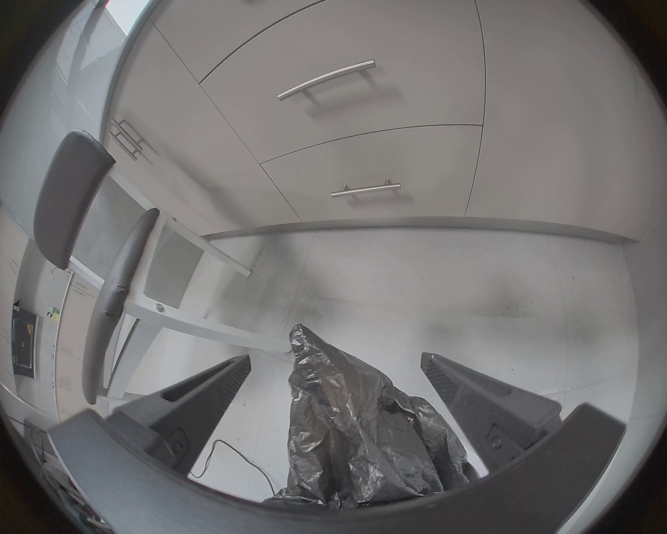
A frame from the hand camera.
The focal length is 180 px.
(1) what is distance of the spot at pixel (394, 212) to the camera
Round it. Answer in a sentence.
Solution: The camera is 42 cm from the spot at pixel (394, 212).
(2) Could you work out the distance between the spot at pixel (193, 234) and the spot at pixel (239, 342)? Round it. Tell me briefly.
Solution: Estimated: 37 cm.
(3) What's the camera's distance to the spot at pixel (342, 192)? Round it. Answer in a sentence.
Solution: The camera is 38 cm from the spot at pixel (342, 192).
(4) Between the spot at pixel (423, 318) and the spot at pixel (202, 326), which is further from where the shot was taken? Answer in a sentence.
Solution: The spot at pixel (423, 318) is the farther one.
(5) Out of the spot at pixel (376, 131) and the spot at pixel (193, 234), which is closer in? Tell me briefly.
Solution: Looks like the spot at pixel (376, 131).
